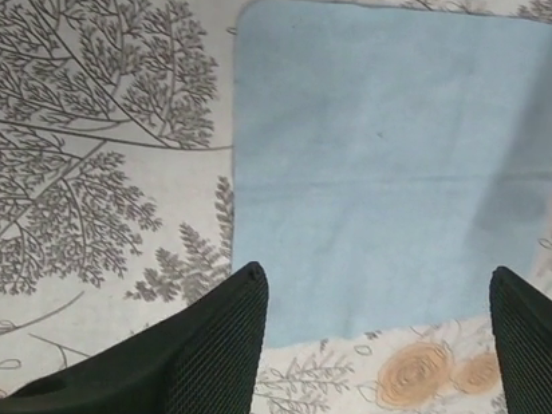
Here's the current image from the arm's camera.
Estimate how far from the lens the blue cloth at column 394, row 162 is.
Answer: Looks like 0.213 m.
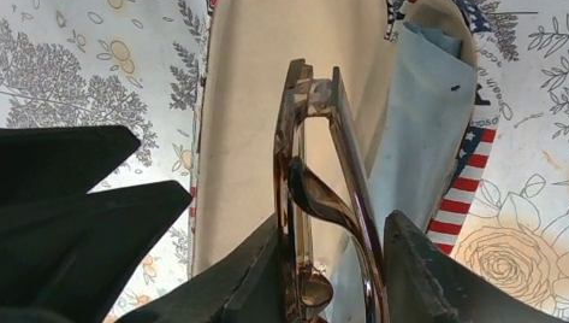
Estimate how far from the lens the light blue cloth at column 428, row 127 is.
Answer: Looks like 0.135 m.
